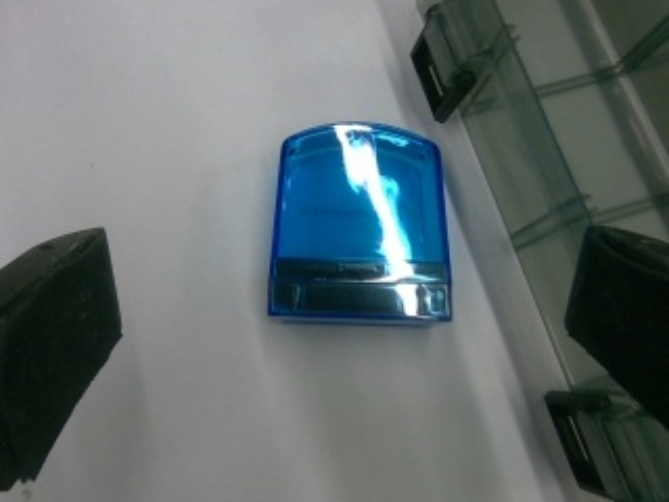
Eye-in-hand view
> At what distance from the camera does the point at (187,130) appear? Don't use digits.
one hundred fifty-one millimetres
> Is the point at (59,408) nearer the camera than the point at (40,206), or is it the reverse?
the point at (59,408)
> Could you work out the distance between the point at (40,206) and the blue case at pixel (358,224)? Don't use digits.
one hundred three millimetres
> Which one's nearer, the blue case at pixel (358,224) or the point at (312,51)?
the blue case at pixel (358,224)
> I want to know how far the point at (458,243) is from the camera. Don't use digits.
one hundred forty-eight millimetres
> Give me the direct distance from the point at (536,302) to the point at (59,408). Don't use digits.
one hundred twenty-nine millimetres
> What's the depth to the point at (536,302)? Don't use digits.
one hundred forty-three millimetres
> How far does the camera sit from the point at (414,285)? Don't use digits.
one hundred twenty-six millimetres
